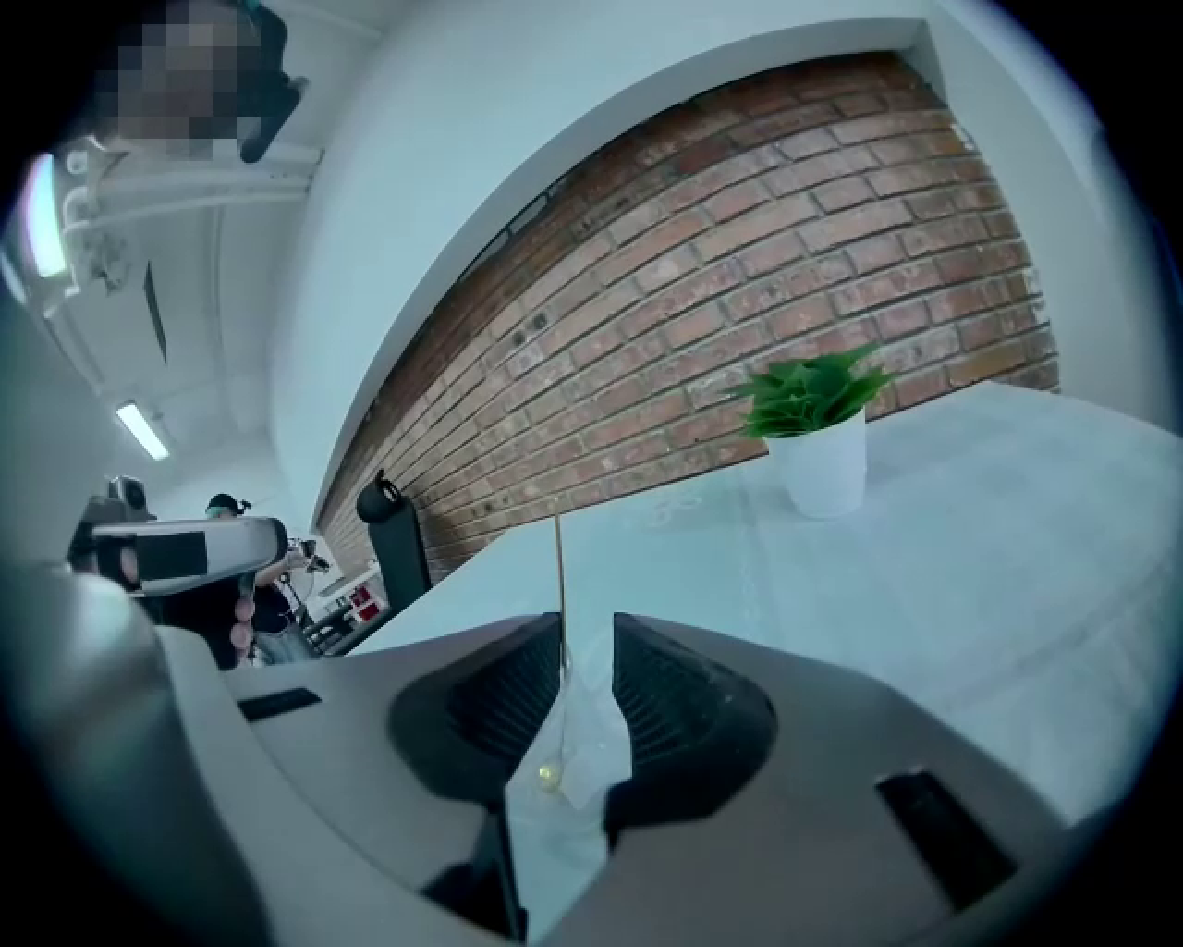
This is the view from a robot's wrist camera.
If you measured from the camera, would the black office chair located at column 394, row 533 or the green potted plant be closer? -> green potted plant
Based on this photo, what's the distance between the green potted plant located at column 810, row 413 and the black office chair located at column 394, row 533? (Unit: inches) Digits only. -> 48.4
